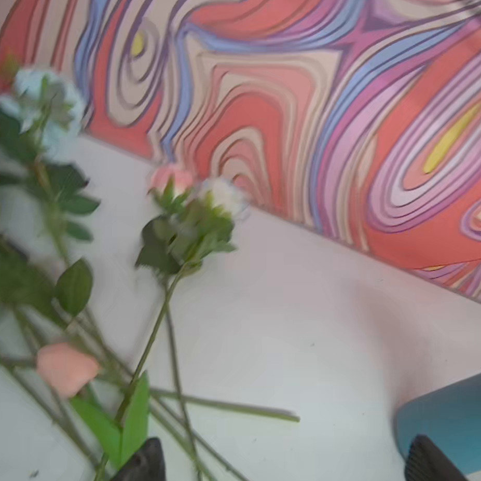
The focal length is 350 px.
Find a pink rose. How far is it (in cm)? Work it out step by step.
Location: (67, 368)
Edge pixels: (45, 346), (84, 385)
Size in pixels = sqrt((84 - 45)^2 + (385 - 346)^2) = 55 px
Actual size ≈ 4.4 cm
Depth = focal length * actual size / size in pixels = 350 * 4.4 / 55 = 28.0 cm
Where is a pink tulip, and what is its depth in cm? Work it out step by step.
Location: (167, 173)
Edge pixels: (150, 177), (194, 182)
Size in pixels = sqrt((194 - 150)^2 + (182 - 177)^2) = 44 px
Actual size ≈ 5.9 cm
Depth = focal length * actual size / size in pixels = 350 * 5.9 / 44 = 46.9 cm
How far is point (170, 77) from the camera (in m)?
0.486
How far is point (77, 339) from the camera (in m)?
0.331
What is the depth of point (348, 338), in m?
0.536
